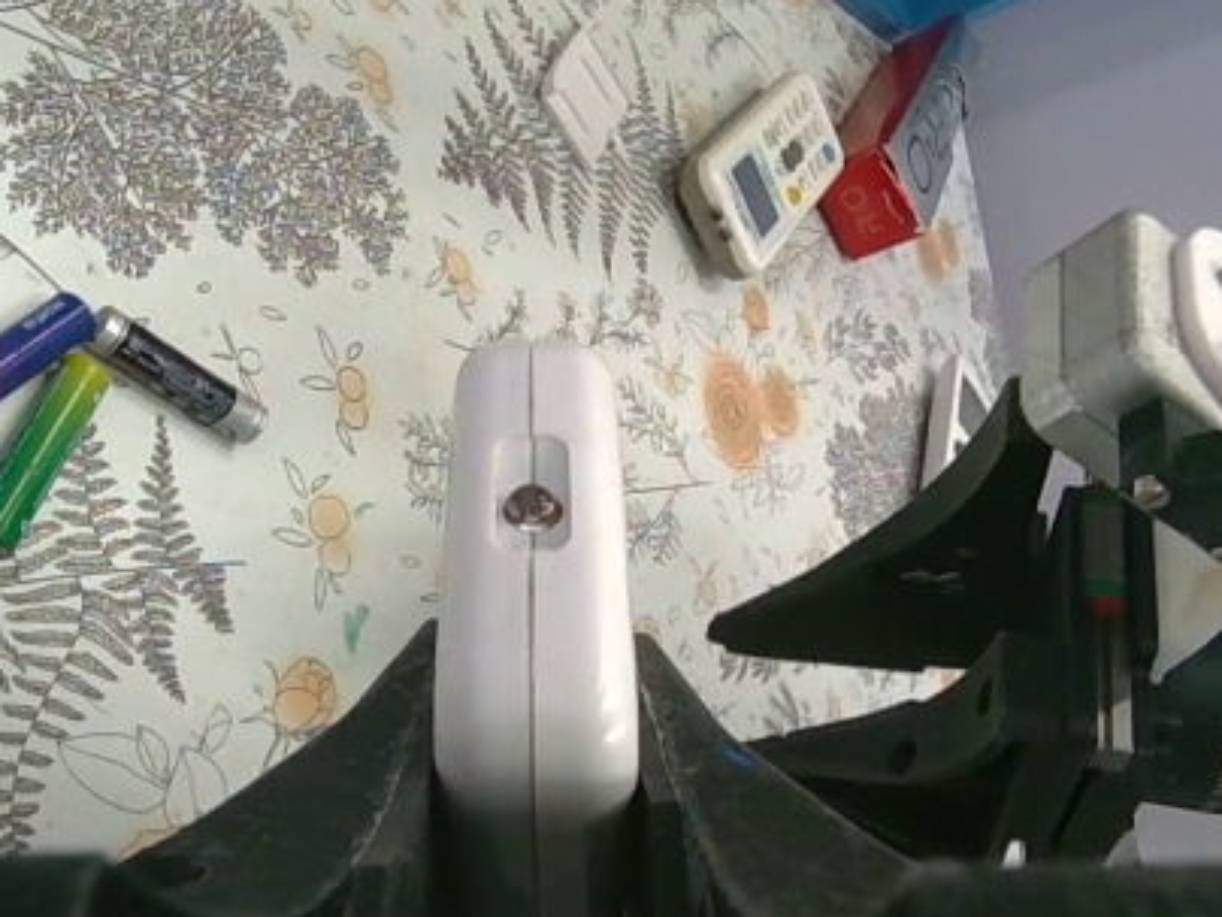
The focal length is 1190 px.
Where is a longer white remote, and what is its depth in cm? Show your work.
Pixel: (533, 627)
Edges: (437, 756), (636, 756)
Size in pixels = 636 - 437 = 199 px
True size ≈ 1.6 cm
Depth = focal length * true size / size in pixels = 1190 * 1.6 / 199 = 9.6 cm
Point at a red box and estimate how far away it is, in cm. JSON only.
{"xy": [902, 122], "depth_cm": 54.7}
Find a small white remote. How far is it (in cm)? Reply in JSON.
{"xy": [754, 180], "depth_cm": 45.9}
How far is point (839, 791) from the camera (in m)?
0.281
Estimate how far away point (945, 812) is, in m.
0.268
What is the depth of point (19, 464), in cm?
22.0
